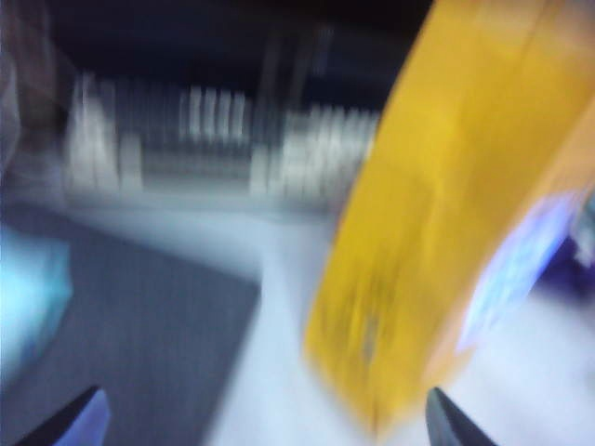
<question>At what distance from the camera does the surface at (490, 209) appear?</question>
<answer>0.212 meters</answer>
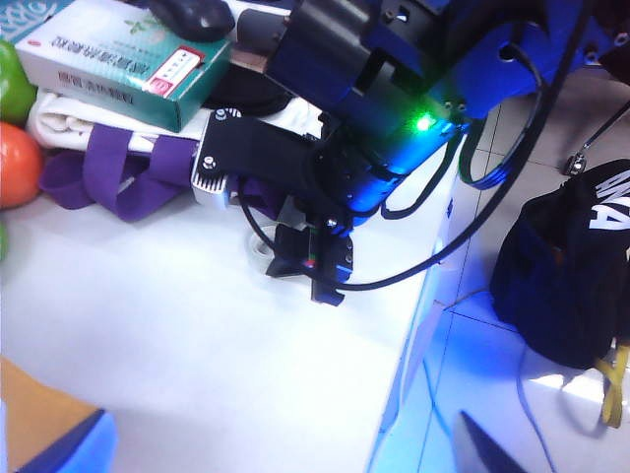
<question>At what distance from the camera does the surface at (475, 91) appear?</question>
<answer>0.213 meters</answer>
